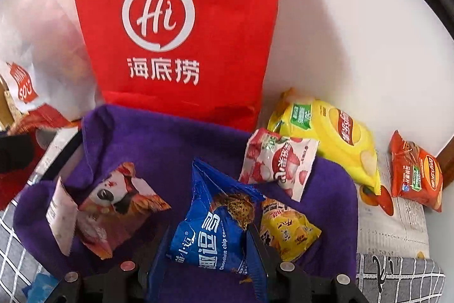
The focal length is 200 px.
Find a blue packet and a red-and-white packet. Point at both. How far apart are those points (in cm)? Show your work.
Blue packet: at (210, 237), depth: about 10.1 cm
Red-and-white packet: at (273, 157), depth: about 18.6 cm
Difference in the image plane: about 8.2 cm
Depth difference = 18.6 - 10.1 = 8.5 cm
Distance = sqrt(difference in the image plane^2 + depth difference^2) = sqrt(8.2^2 + 8.5^2) = 11.8 cm
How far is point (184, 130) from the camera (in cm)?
22.1
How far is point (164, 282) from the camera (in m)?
0.146
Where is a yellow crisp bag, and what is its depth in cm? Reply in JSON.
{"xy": [285, 229], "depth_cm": 12.9}
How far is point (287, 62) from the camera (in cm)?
23.0
